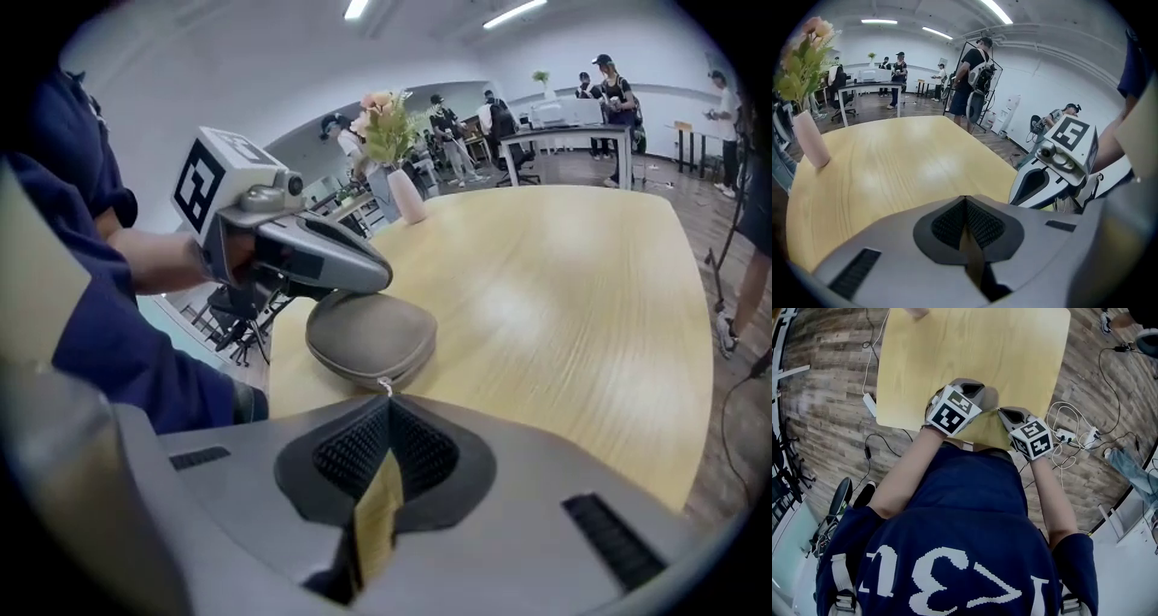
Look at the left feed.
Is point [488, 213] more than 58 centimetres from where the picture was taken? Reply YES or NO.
NO.
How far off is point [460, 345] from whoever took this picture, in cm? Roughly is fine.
Its depth is about 14 centimetres.
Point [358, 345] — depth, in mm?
127 millimetres.
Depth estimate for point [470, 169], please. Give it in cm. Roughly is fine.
288 centimetres.
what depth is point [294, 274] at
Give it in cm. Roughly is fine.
Approximately 13 centimetres.
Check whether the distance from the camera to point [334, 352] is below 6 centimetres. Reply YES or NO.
NO.
